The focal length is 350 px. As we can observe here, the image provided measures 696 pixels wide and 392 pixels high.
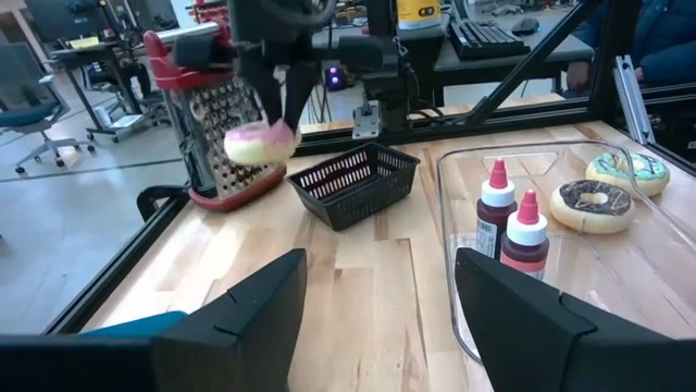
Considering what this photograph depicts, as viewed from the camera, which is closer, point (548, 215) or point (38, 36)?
point (548, 215)

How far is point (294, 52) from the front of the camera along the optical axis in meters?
0.317

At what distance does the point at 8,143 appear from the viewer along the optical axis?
4050 millimetres

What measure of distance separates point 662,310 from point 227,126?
528 mm

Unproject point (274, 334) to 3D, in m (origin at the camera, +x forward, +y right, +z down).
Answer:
(0.075, -0.016, 0.029)

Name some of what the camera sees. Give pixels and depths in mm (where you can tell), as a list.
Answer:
- red-handled grater [208, 121]: 486 mm
- donut [259, 143]: 317 mm
- black mesh basket [358, 184]

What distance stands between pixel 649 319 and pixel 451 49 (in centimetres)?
82.5

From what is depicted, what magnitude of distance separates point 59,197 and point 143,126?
1.302 m

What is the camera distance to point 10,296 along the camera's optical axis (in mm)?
1886

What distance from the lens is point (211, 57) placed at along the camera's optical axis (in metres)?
0.313

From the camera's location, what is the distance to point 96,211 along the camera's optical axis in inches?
101.73

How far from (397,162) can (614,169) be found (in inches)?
10.65

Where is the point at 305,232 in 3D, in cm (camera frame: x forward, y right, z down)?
(46.6, -6.1, 4.4)

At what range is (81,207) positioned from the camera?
269.5 centimetres

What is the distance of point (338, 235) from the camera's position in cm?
45.0

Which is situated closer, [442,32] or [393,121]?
[393,121]

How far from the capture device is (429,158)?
59.1 cm

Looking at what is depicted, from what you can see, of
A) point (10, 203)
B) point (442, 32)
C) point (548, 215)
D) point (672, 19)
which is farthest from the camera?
point (10, 203)
